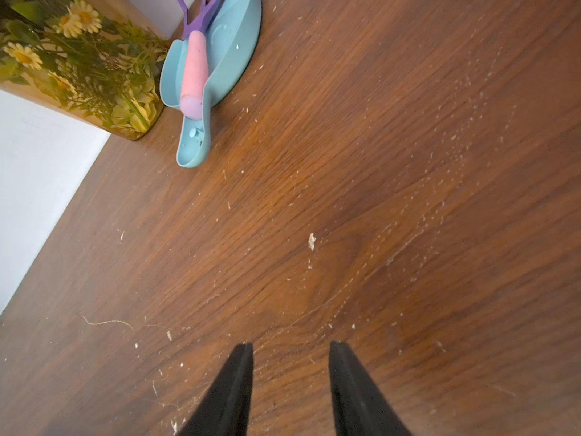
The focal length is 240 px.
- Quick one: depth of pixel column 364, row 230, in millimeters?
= 151
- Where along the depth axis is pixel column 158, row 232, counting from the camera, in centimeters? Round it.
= 28
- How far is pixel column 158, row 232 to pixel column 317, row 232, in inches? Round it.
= 8
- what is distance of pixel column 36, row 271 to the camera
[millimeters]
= 529
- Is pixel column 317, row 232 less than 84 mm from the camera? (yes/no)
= no
